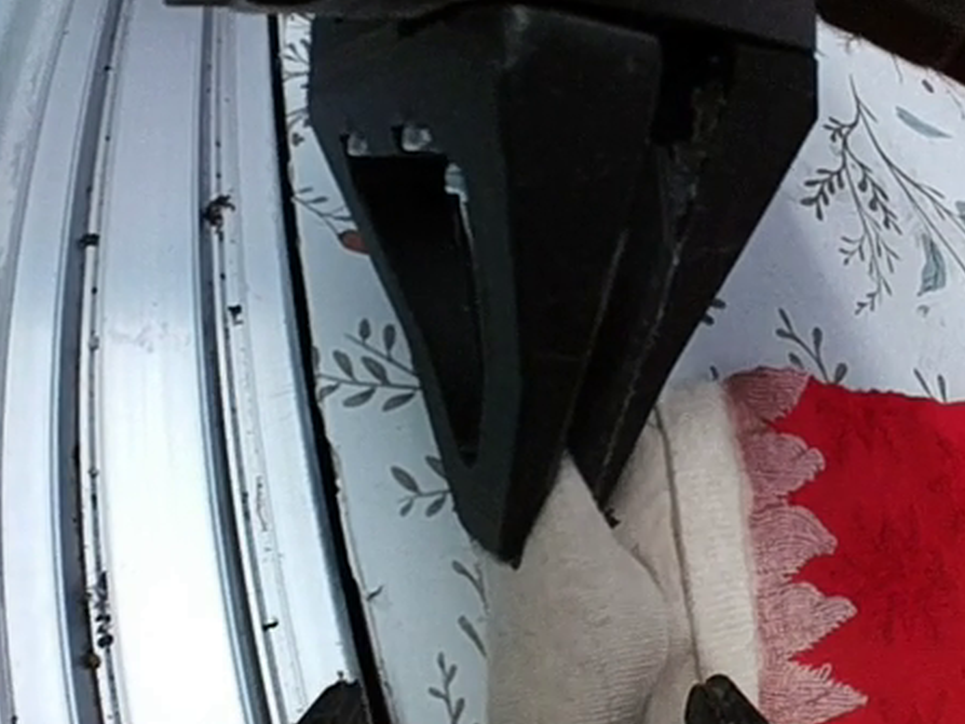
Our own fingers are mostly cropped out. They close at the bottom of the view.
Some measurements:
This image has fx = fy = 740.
Is the floral cloth at (935, 253) positioned to the left or right of the gripper in this frame? Answer: right
Along the approach axis, how far is the floral cloth at (935, 253) ahead of the jaws? Measure in metres. Digits only. Answer: 0.12
image from the wrist: is it up or down to get on the floral cloth at (935, 253) Answer: up
